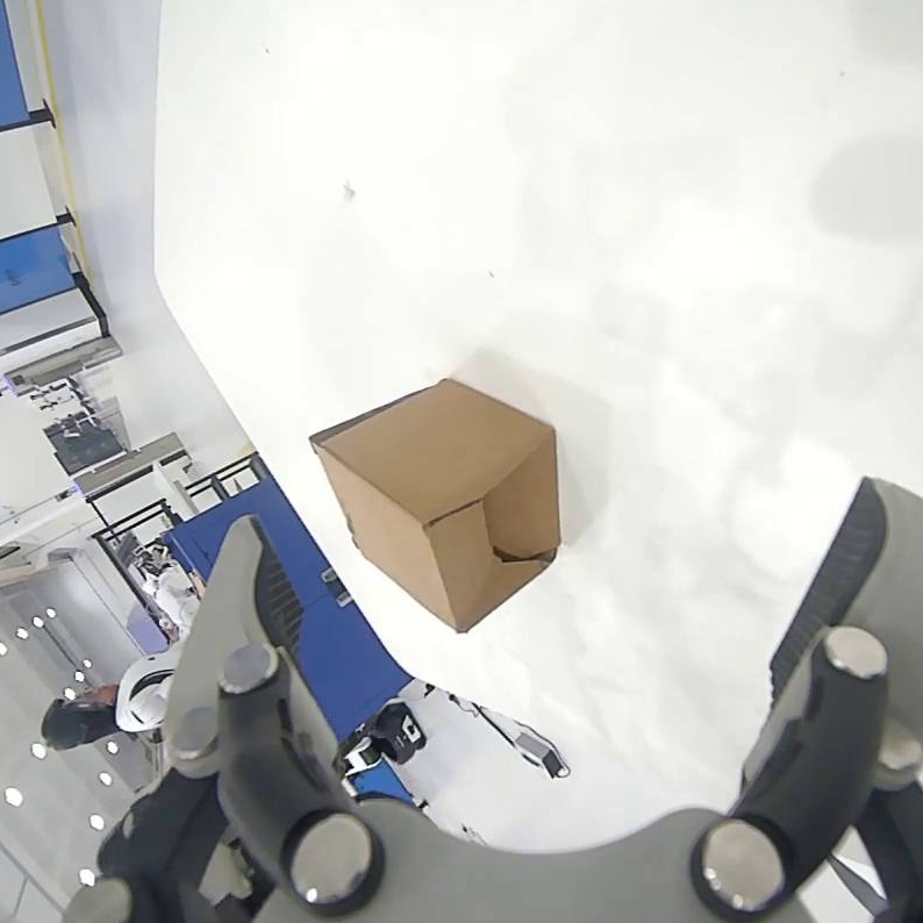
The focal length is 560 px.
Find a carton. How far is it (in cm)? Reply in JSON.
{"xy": [431, 478], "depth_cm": 24.8}
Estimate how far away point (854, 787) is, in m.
0.066
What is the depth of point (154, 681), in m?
1.896
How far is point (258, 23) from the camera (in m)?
0.263
